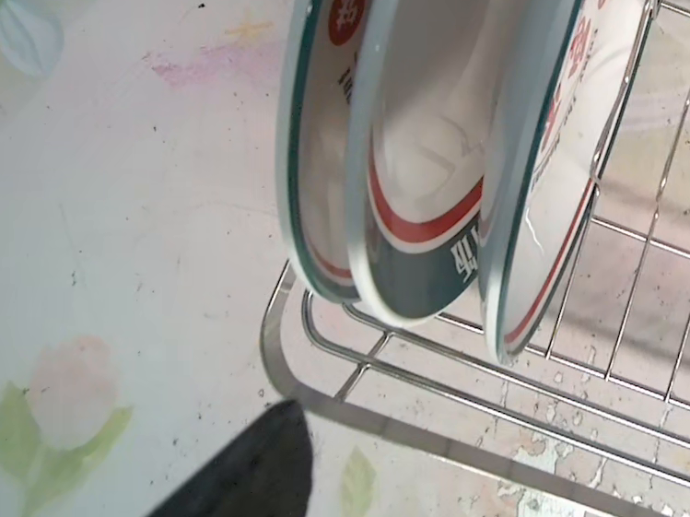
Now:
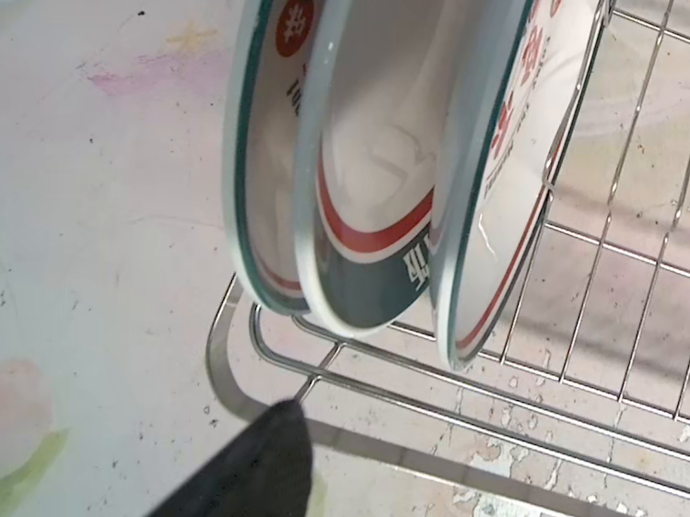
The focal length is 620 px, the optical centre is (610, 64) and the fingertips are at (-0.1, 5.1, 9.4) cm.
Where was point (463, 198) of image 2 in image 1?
[513, 190]
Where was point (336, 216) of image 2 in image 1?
[386, 206]
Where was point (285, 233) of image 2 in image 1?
[336, 222]
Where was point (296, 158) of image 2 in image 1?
[347, 147]
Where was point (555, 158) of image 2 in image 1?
[602, 153]
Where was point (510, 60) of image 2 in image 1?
[561, 51]
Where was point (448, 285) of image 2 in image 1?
[497, 277]
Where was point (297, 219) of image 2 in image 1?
[348, 208]
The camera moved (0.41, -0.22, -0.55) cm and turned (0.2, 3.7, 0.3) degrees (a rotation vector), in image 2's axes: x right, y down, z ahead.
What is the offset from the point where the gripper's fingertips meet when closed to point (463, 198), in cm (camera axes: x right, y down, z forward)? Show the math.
In image 1: (513, 190)
Lens distortion: small
Without the rotation = (513, 190) rotated by (-0.2, -3.7, -0.3) degrees = (472, 194)
Parallax in x = 472 - 463 = 9 px, too small to triangulate
Depth ≈ 14.2 cm
Right of the camera ≈ -3.3 cm
Down from the camera ≈ 2.8 cm
From the fingertips = (right, down, depth) - fingertips = (-3.3, 2.8, 14.2) - (-0.1, 5.1, 9.4) = (-3.2, -2.3, 4.8) cm
Is that point where the fingertips would close? no
